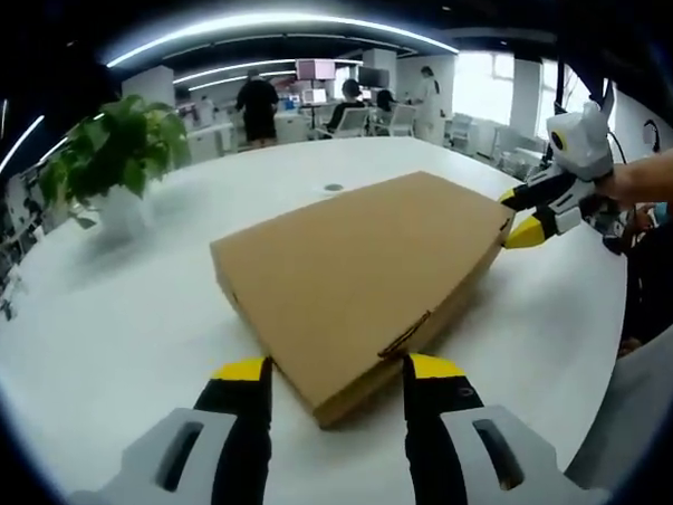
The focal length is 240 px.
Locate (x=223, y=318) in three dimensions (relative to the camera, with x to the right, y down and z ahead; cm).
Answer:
(-12.2, 7.1, 22.7)

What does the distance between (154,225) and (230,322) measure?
1.213 feet

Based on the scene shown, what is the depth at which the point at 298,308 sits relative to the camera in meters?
0.12

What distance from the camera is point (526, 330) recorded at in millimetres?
194

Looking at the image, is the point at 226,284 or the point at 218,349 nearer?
the point at 226,284

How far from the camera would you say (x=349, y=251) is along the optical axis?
0.16 m

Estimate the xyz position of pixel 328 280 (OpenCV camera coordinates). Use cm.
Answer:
(-0.5, 1.7, 13.8)

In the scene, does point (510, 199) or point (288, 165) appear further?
point (288, 165)

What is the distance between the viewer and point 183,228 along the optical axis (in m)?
0.39

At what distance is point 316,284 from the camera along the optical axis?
135 mm

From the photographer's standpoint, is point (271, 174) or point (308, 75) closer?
point (271, 174)

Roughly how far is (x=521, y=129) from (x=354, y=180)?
4877mm

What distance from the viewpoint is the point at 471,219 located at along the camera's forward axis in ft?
0.64

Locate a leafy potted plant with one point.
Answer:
(116, 155)

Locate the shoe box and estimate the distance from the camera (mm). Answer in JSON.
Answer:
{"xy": [364, 284], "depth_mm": 135}

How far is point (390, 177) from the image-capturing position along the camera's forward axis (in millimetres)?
560

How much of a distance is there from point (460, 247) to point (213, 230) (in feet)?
1.24

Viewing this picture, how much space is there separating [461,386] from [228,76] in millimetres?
6563

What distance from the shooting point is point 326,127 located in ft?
7.76
